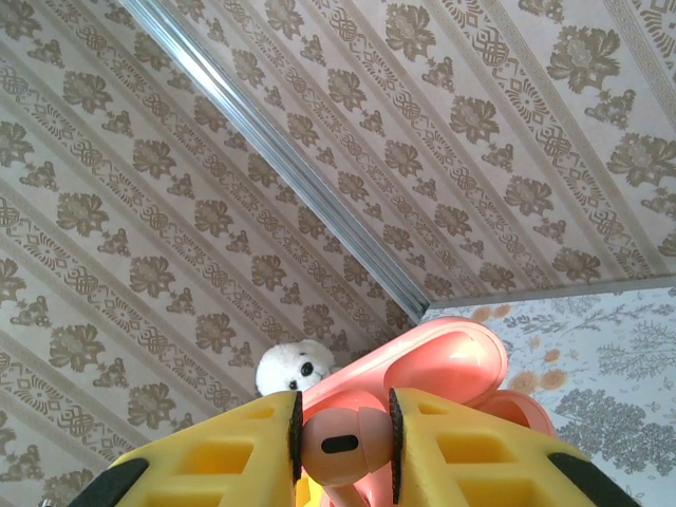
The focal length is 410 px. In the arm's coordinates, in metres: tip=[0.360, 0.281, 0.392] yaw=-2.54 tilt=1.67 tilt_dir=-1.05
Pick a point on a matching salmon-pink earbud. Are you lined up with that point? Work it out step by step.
Matching salmon-pink earbud: pixel (335, 444)
Where the gripper would land if lowered vertically: (346, 410)
Error right in the image ≈ -0.002 m
Error up in the image ≈ -0.011 m
Image right, in the arm's axes = (cos(yaw), sin(yaw)) = (cos(-2.54), sin(-2.54)) = (-0.824, -0.566)
Image up, in the arm's axes = (-sin(yaw), cos(yaw)) = (0.566, -0.824)
Move = error right · image right + error up · image up = -0.002 · (-0.824, -0.566) + (-0.011) · (0.566, -0.824) = (-0.005, 0.010) m
Target = tip + move = (0.360, 0.281) + (-0.005, 0.010) = (0.355, 0.291) m
Length of the move = √((-0.005)² + 0.010²) = 0.011 m
Lined up (within 0.02 m)? 0.011 < 0.02, so yes
